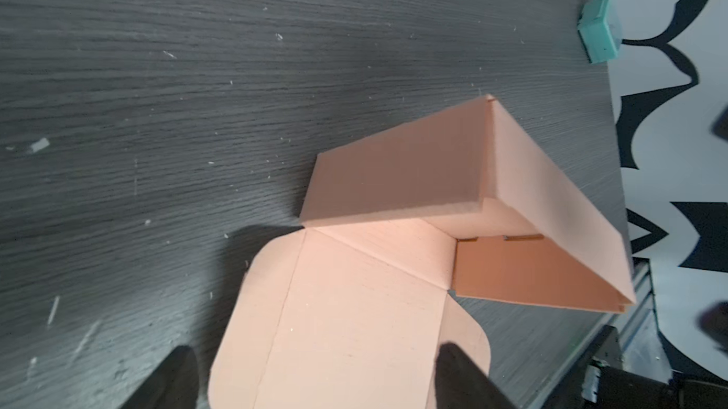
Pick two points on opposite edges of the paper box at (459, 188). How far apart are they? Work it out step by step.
Real size ≈ 16.0 cm
Opposite edges: (355, 142), (629, 265)
Size in the image = √((629 − 355)² + (265 − 142)²) = 300 px
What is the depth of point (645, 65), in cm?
54.7
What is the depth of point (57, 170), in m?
0.133
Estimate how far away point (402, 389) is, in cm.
23.1
